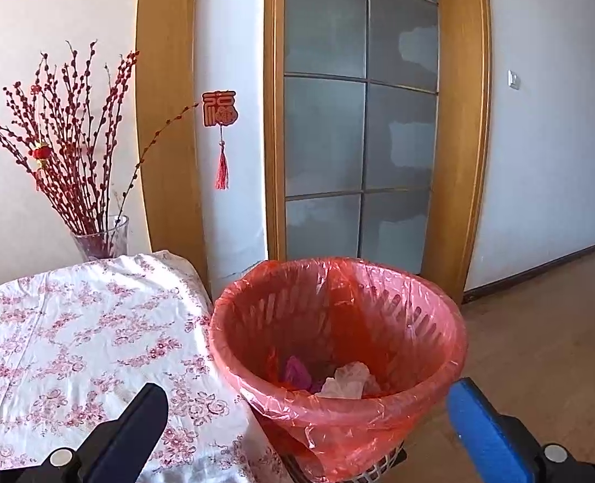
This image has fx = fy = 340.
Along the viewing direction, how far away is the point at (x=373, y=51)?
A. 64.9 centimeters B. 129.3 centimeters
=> B
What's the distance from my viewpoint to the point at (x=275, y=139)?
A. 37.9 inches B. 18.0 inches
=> A
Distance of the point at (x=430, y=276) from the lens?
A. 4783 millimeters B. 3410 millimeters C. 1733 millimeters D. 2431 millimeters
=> C
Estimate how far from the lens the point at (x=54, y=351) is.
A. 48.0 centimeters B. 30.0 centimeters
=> B
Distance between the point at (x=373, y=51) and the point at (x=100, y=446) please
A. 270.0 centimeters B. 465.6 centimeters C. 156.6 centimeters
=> C
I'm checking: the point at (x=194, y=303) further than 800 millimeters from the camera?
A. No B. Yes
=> A
